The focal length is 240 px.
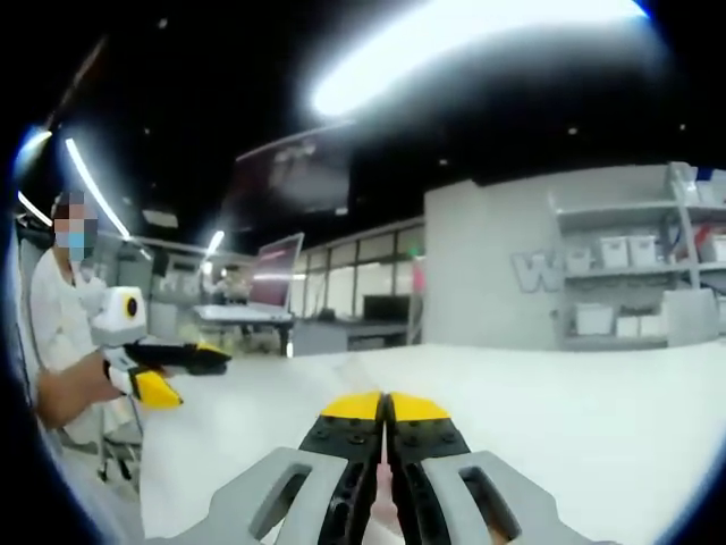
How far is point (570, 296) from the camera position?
2.027 meters

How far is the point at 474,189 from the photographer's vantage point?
3.037 meters

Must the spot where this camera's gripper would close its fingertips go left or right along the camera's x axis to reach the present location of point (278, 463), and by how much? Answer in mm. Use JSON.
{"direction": "left", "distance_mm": 39}

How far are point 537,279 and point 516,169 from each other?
1477mm

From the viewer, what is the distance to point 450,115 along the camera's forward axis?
2.022 metres

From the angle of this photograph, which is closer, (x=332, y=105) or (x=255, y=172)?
(x=255, y=172)

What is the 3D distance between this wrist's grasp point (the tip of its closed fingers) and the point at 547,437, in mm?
280

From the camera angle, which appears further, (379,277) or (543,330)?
(379,277)

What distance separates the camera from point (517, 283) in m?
2.593

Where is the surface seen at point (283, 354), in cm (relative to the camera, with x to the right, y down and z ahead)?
(-34.3, 26.5, 79.4)

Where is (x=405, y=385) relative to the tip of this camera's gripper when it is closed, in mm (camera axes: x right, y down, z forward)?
(50, 178, 374)

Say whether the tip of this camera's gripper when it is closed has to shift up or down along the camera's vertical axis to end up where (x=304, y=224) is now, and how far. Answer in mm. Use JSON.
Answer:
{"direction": "up", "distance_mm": 237}

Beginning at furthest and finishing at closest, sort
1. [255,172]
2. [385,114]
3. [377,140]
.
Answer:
[377,140], [385,114], [255,172]

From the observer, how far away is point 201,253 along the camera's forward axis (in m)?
3.847

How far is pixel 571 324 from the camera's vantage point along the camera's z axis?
1901 millimetres

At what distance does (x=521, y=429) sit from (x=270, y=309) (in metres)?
0.714

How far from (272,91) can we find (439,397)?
104.91 inches

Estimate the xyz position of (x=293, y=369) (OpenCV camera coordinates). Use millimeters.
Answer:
(-216, 225, 559)

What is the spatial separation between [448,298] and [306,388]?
2.906 m

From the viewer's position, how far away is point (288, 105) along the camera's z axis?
1836 millimetres

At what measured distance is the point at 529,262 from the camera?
2.523 metres

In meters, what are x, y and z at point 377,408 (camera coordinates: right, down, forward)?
(0.000, 0.056, 0.095)

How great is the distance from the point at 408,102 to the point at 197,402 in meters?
2.670

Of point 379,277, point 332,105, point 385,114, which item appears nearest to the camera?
point 332,105

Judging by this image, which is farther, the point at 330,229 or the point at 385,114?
the point at 330,229

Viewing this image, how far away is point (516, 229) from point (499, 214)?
0.322m

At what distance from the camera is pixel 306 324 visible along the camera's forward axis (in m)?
2.666
